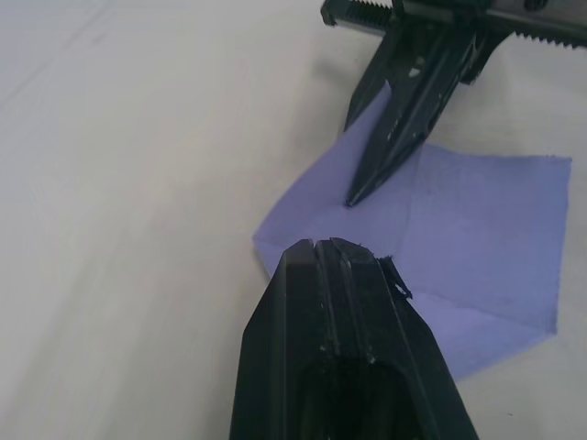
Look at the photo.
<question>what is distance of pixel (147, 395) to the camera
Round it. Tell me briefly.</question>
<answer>5 in from the camera.</answer>
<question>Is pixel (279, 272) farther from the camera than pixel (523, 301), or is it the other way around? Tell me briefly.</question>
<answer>Pixel (523, 301), I'd say.</answer>
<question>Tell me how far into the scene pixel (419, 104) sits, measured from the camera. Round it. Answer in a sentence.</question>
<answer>Pixel (419, 104) sits about 5 in away.</answer>
